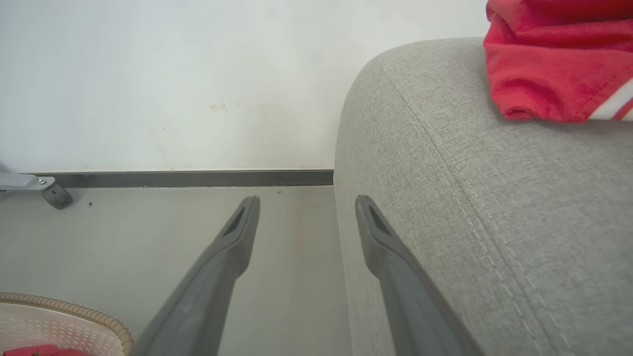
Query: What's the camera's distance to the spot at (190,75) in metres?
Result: 0.421
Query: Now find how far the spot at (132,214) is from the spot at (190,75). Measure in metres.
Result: 0.353
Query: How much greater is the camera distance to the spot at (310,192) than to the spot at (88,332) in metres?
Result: 0.322
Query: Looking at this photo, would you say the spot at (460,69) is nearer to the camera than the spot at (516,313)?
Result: no
